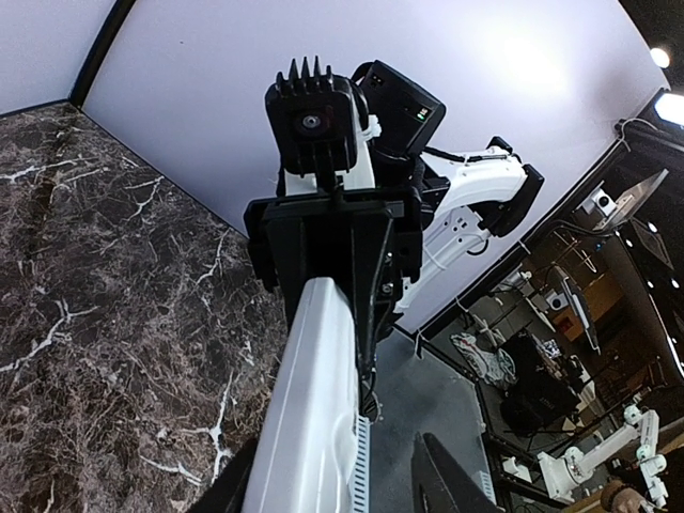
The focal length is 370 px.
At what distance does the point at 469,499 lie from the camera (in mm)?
58

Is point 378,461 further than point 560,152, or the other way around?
point 560,152

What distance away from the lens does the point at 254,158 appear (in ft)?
2.362

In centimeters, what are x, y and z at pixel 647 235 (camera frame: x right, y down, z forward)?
(418.4, -29.6, 363.6)

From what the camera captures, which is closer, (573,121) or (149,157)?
(573,121)

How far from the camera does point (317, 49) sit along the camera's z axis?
61.2 centimetres

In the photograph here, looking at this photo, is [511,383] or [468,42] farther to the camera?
[511,383]

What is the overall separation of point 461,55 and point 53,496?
860 mm

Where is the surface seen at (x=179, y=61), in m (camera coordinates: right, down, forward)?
(-0.314, -0.400, 0.629)

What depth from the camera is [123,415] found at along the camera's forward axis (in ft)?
1.035

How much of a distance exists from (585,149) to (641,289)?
16.699ft

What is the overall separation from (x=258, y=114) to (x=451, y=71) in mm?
386

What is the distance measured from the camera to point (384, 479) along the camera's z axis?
48.8 cm

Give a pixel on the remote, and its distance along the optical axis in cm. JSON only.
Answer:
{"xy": [309, 406], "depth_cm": 8.9}

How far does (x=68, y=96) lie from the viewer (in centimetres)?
62.5

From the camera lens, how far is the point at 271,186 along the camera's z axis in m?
0.746

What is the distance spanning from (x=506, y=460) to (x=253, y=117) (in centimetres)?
98.0

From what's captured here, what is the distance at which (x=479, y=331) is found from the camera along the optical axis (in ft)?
12.343
